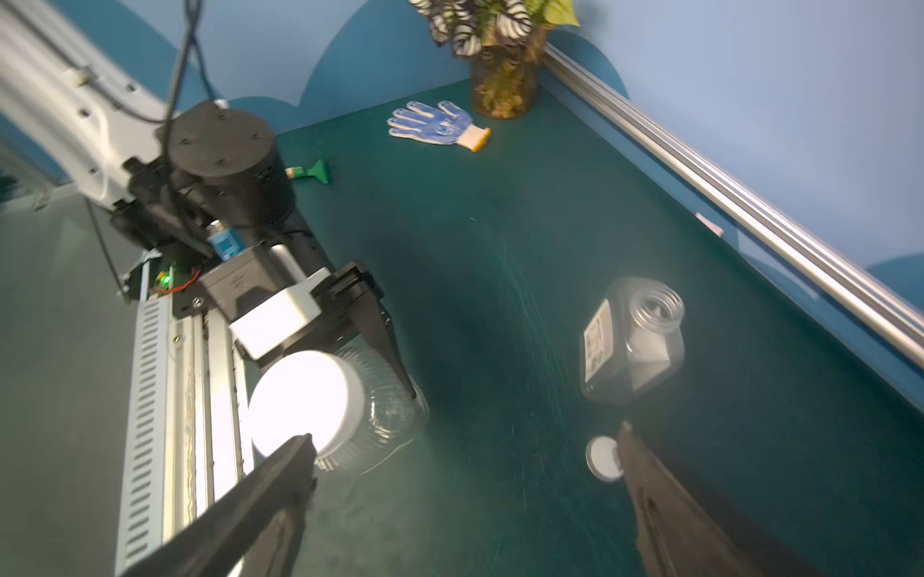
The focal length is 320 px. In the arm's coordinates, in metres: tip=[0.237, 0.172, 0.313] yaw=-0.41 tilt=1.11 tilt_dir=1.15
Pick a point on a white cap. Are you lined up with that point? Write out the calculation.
White cap: pixel (309, 393)
Spot straight below the gripper: (464, 509)
Offset right in the picture: about -0.068 m
Offset up in the picture: about 0.025 m
Picture right, in the arm's axes = (cos(yaw), sin(yaw)) = (cos(-0.41), sin(-0.41)) = (0.917, -0.399)
Picture up, in the arm's axes = (-sin(yaw), cos(yaw)) = (0.399, 0.917)
Move = offset right * picture right + offset up * picture up = -0.068 * (0.917, -0.399) + 0.025 * (0.399, 0.917) = (-0.052, 0.050) m
Goal = tip + move = (0.237, 0.172) + (-0.052, 0.050) = (0.185, 0.222) m
Length of the move = sqrt((-0.052)^2 + 0.050^2) = 0.072 m
Lined up (within 0.02 m)? 0.072 >= 0.02, so no
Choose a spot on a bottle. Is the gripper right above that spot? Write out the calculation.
Bottle: pixel (633, 339)
Spot straight below the gripper: (464, 509)
Offset right in the picture: about 0.149 m
Offset up in the picture: about 0.113 m
Picture right, in the arm's axes = (cos(yaw), sin(yaw)) = (cos(-0.41), sin(-0.41)) = (0.917, -0.399)
Picture up, in the arm's axes = (-sin(yaw), cos(yaw)) = (0.399, 0.917)
Move = offset right * picture right + offset up * picture up = 0.149 * (0.917, -0.399) + 0.113 * (0.399, 0.917) = (0.182, 0.044) m
Goal = tip + move = (0.237, 0.172) + (0.182, 0.044) = (0.419, 0.216) m
Length of the move = sqrt(0.182^2 + 0.044^2) = 0.187 m
Lined up (within 0.02 m)? 0.187 >= 0.02, so no
